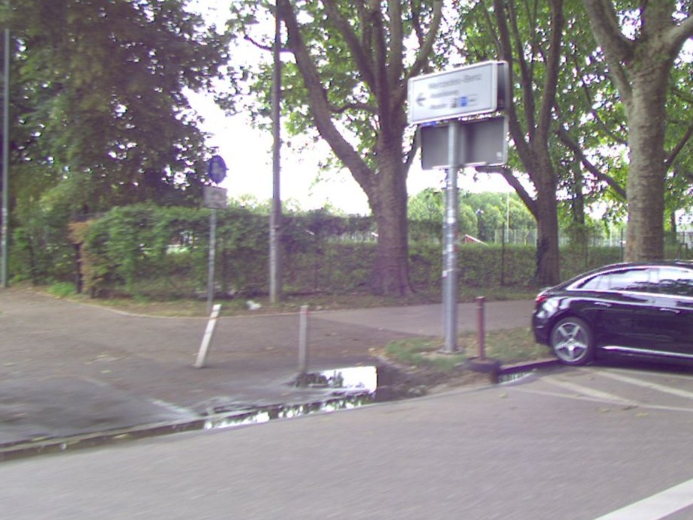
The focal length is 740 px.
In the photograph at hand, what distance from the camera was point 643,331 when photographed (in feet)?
33.6

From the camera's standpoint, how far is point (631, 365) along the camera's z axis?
420 inches

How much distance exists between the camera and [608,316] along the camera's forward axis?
34.8 feet

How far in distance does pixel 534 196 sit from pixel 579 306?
45.2ft

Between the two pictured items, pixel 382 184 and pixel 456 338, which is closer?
pixel 456 338

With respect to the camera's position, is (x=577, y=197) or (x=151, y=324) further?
(x=577, y=197)

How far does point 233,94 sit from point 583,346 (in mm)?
16389

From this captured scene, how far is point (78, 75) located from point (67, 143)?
2436 mm

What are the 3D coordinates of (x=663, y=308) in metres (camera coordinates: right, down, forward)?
(4.28, 0.62, 9.99)

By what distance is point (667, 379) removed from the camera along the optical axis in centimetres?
926

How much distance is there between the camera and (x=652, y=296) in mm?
10245

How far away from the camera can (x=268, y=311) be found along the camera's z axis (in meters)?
16.1

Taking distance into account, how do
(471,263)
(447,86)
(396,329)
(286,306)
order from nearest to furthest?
(447,86) < (396,329) < (286,306) < (471,263)

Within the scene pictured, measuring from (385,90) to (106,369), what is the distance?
11057 millimetres

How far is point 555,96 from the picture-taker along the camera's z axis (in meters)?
30.2

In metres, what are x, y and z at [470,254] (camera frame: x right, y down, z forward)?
(4.80, -0.20, 28.64)

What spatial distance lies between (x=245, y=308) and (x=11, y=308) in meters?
4.91

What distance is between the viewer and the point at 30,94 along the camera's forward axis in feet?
74.8

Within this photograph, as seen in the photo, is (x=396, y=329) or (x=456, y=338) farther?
(x=396, y=329)

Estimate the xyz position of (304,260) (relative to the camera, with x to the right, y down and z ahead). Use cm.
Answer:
(-106, -1, 1873)

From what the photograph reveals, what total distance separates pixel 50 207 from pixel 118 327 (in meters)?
10.9

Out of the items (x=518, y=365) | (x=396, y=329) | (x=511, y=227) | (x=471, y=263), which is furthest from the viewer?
(x=471, y=263)

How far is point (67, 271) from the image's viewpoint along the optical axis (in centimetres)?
2238
